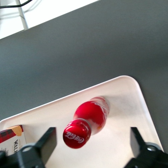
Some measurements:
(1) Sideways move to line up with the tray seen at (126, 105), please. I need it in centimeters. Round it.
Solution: Approximately 7 cm right.
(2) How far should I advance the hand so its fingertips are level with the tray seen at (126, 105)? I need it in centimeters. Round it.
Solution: 16 cm along the approach axis.
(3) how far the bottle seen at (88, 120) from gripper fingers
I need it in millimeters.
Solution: Estimated at 15 mm.
